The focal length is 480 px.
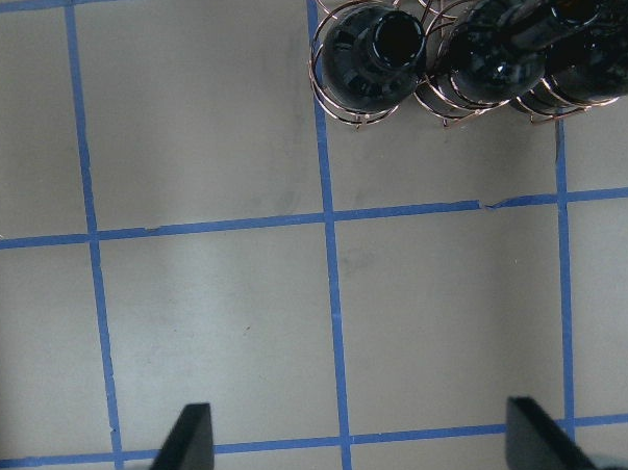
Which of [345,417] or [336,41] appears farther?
[345,417]

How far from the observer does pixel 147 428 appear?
0.518 meters

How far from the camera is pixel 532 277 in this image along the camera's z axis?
489 mm

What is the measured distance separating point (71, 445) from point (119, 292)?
0.582 ft

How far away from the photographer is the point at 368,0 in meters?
0.469

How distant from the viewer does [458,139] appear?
479mm

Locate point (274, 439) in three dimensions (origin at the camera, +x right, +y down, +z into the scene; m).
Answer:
(-0.042, 0.217, 0.515)

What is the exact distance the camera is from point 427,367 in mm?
502

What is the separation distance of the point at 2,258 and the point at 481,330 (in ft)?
1.652

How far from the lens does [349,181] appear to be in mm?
487

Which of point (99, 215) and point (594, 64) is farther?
point (99, 215)

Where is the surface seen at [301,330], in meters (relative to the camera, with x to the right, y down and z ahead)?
(-0.013, 0.099, 0.503)

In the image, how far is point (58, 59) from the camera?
0.485m

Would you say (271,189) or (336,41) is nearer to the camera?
(336,41)

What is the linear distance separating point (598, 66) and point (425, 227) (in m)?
0.216

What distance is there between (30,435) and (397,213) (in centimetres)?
45.8

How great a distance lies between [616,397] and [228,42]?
1.778 feet

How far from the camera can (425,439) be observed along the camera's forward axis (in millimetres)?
509

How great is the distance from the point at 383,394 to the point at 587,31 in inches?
14.79

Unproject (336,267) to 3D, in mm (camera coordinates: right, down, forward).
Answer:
(24, 34, 496)

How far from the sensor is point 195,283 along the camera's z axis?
0.502m
